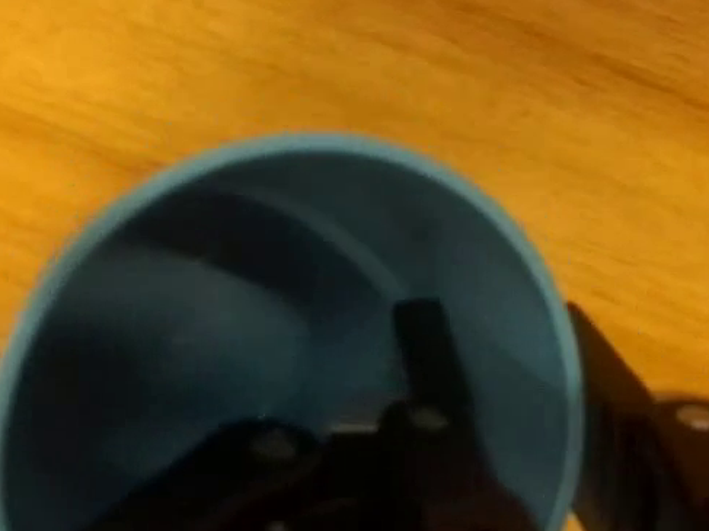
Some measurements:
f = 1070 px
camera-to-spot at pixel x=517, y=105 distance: 8.5 in
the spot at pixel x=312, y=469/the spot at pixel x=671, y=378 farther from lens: the spot at pixel x=671, y=378
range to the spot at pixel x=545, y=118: 8.5 in
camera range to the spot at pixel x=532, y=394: 6.0 in
